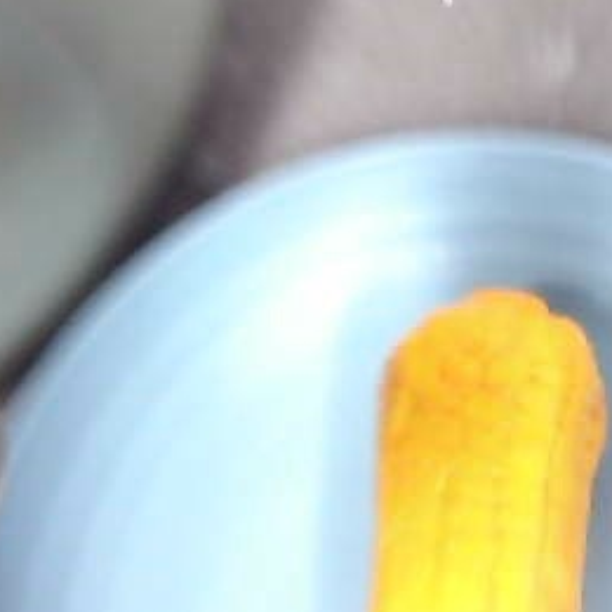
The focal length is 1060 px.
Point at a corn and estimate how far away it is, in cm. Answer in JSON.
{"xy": [493, 408], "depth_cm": 18.6}
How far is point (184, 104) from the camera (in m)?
0.238
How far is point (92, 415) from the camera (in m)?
0.231
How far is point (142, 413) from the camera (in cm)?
23.4
